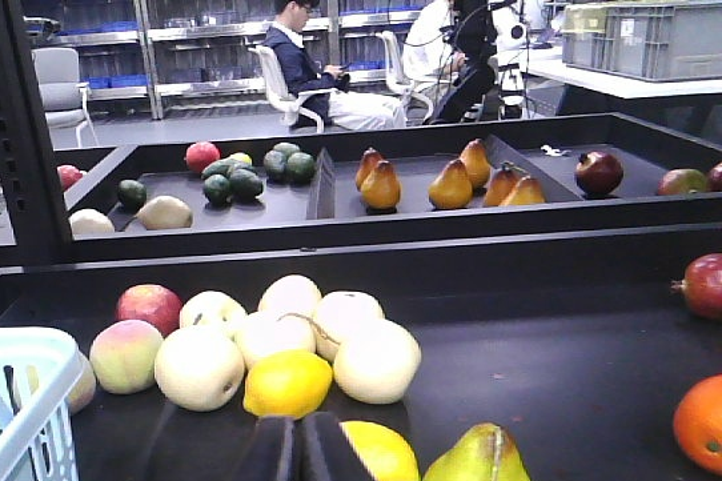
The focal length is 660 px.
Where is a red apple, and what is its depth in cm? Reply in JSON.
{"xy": [152, 303], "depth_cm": 74.9}
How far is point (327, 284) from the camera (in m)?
0.854
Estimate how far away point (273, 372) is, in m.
0.601
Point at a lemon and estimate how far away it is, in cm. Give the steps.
Position in the image: (288, 383)
Endpoints: (246, 381), (330, 384)
Size in the image = √((330 - 246)² + (384 - 381)²) = 84 px
Real size ≈ 7.8 cm
Distance = focal length · real size / size in the image = 660 · 7.8 / 84 = 61.3 cm
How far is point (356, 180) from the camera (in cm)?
129.7
